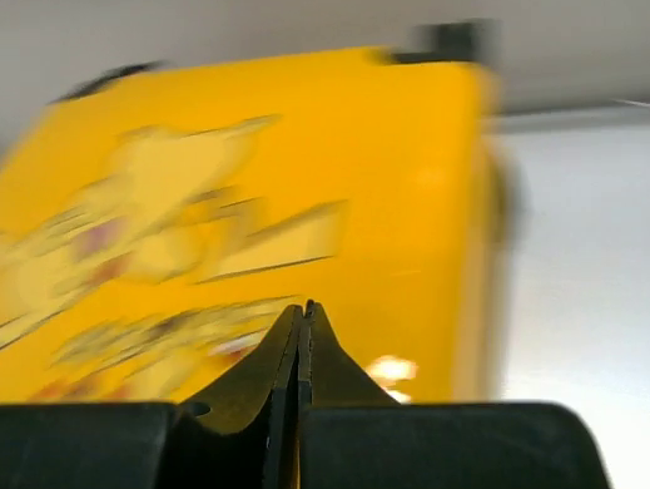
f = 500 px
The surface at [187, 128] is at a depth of 34.9 cm.
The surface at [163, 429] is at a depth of 3.3 cm.
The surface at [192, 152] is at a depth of 34.0 cm.
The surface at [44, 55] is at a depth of 64.0 cm.
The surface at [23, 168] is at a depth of 37.3 cm.
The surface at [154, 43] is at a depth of 60.5 cm.
